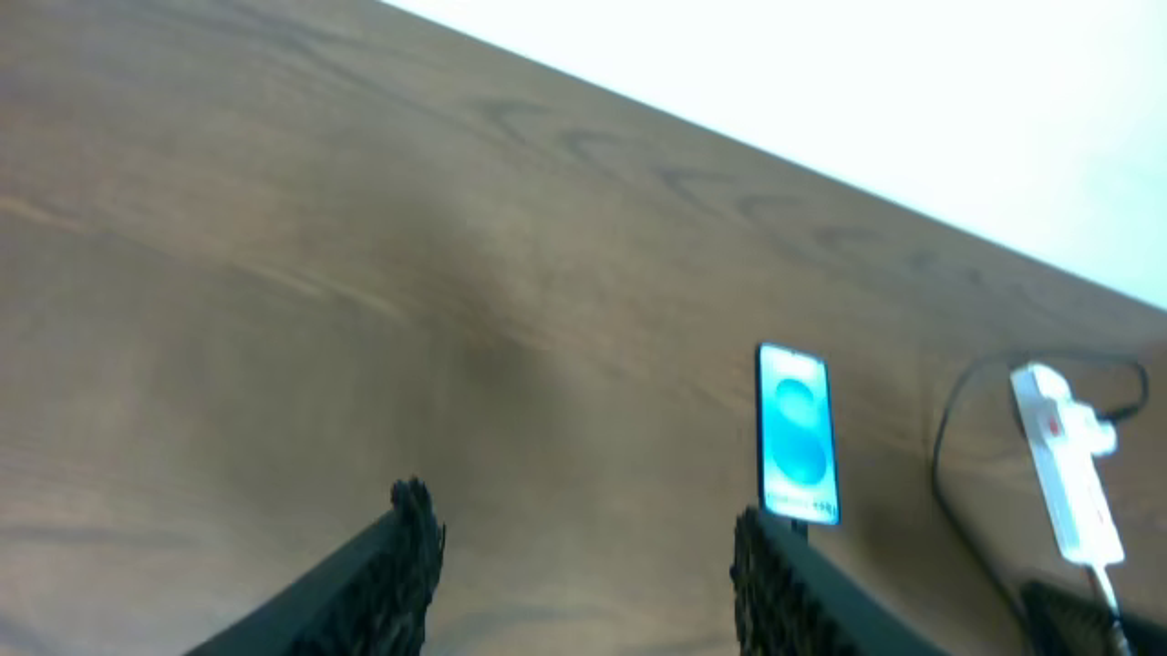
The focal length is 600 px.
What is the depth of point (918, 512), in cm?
54.3
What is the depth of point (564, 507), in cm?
43.2
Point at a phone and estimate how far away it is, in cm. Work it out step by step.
Location: (795, 429)
Opposite edges: (790, 351), (800, 520)
Apparent size = sqrt((800 - 790)^2 + (520 - 351)^2) = 169 px
Real size: about 15.6 cm
Depth = focal length * real size / apparent size = 600 * 15.6 / 169 = 55.4 cm
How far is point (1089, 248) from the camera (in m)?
0.771
